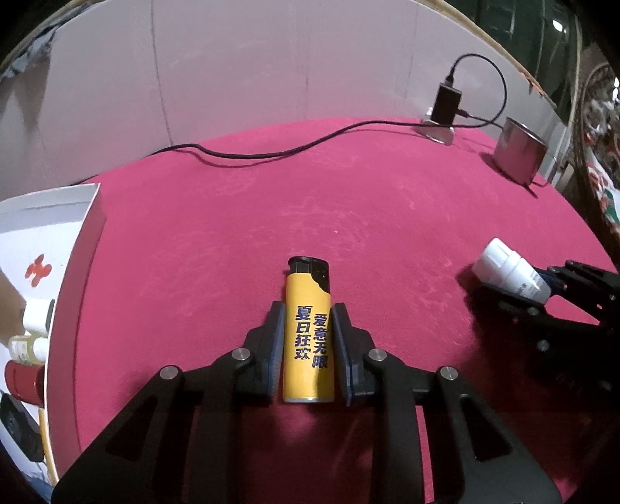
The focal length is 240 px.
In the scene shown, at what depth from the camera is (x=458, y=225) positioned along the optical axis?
7.32 inches

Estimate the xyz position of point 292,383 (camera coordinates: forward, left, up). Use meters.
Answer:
(0.098, 0.007, -0.059)

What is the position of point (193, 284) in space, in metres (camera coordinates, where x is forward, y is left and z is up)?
(0.139, 0.071, -0.019)

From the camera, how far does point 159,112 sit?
21.9 cm

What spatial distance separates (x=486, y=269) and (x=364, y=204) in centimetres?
11.2

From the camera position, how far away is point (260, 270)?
148 mm

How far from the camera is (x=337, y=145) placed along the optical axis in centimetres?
26.5

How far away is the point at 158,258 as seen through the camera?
0.491 ft

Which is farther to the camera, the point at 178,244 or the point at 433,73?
the point at 433,73

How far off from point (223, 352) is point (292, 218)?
0.355ft

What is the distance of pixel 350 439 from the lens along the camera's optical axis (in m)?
0.087

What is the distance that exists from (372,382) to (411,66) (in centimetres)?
46.4

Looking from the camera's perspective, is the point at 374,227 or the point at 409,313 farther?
the point at 374,227

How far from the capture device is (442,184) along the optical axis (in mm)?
227

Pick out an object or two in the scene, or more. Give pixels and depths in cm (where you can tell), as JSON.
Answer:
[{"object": "yellow lighter", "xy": [307, 333], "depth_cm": 10.9}, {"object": "white box", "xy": [58, 217]}]

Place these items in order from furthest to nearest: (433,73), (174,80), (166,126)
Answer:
(433,73) → (166,126) → (174,80)

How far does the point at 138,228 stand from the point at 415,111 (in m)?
0.487

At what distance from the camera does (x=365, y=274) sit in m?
0.149
